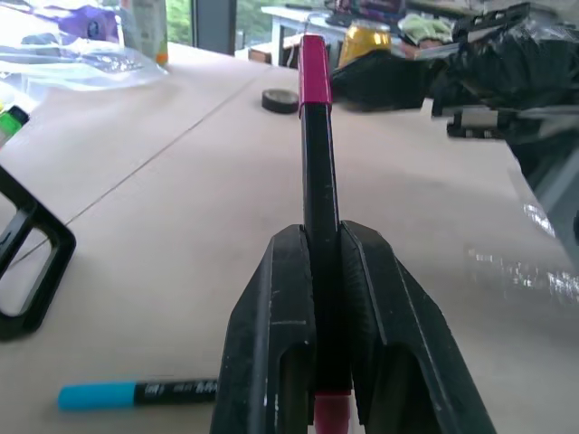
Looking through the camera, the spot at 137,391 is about 0.165 m away.
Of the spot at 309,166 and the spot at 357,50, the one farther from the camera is the spot at 357,50.
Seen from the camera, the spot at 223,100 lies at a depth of 0.473 m.
